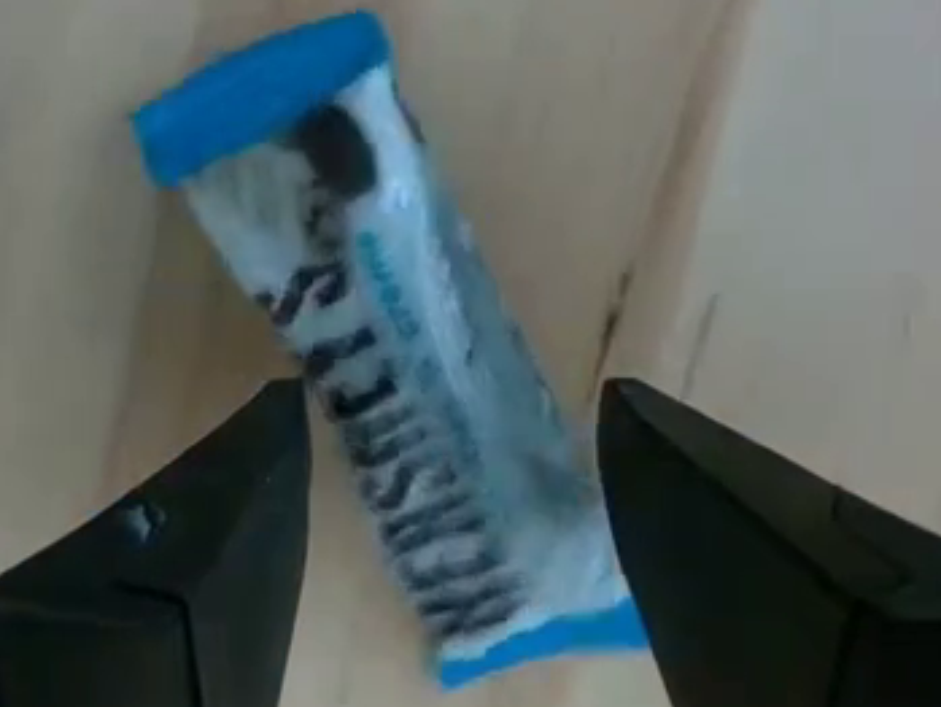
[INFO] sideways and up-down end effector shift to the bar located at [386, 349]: Left 11 millimetres; up 12 millimetres
